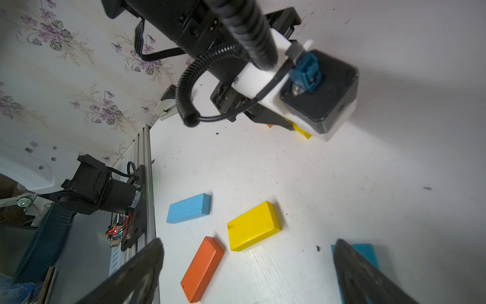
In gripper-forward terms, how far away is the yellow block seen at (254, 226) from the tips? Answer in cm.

7.3 cm

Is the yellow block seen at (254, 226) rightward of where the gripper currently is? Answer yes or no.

yes

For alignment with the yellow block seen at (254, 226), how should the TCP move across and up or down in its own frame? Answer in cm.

1.0 cm to the right; 6.7 cm down

